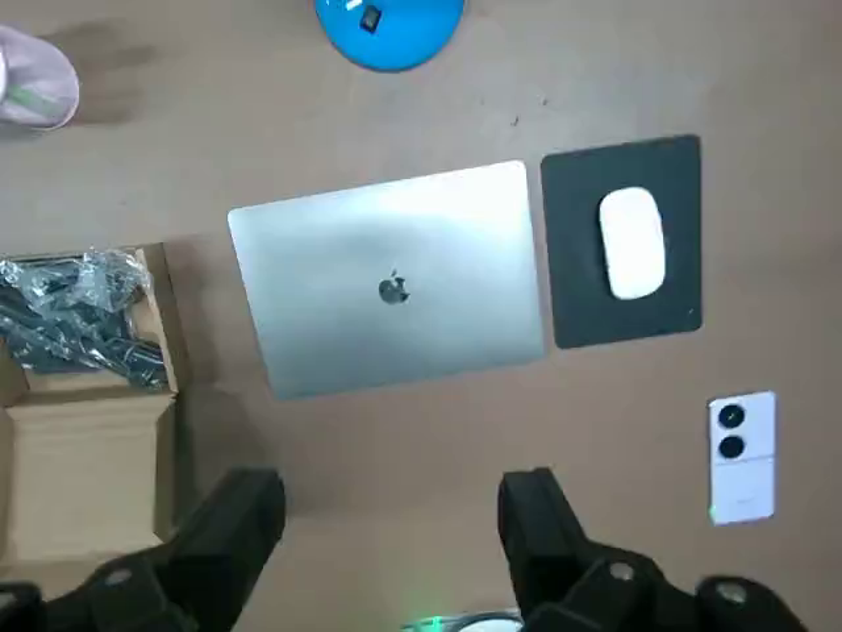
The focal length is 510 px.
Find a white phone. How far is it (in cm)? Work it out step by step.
Location: (741, 420)
Endpoints: (710, 458), (774, 457)
Apparent size = √((774 - 710)² + (458 - 457)²) = 64 px
Real size ≈ 7.8 cm
Distance = focal length × real size / apparent size = 510 × 7.8 / 64 = 62.2 cm
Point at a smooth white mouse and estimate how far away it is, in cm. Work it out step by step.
Location: (629, 217)
Endpoints: (625, 188), (641, 296)
Apparent size = √((641 - 625)² + (296 - 188)²) = 109 px
Real size ≈ 11.2 cm
Distance = focal length × real size / apparent size = 510 × 11.2 / 109 = 52.4 cm
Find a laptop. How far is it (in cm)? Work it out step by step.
Location: (392, 282)
Endpoints: (250, 307), (535, 259)
Apparent size = √((535 - 250)² + (307 - 259)²) = 289 px
Real size ≈ 30.7 cm
Distance = focal length × real size / apparent size = 510 × 30.7 / 289 = 54.2 cm
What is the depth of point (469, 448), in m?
0.593
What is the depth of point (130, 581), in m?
0.087
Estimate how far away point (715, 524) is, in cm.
62.3
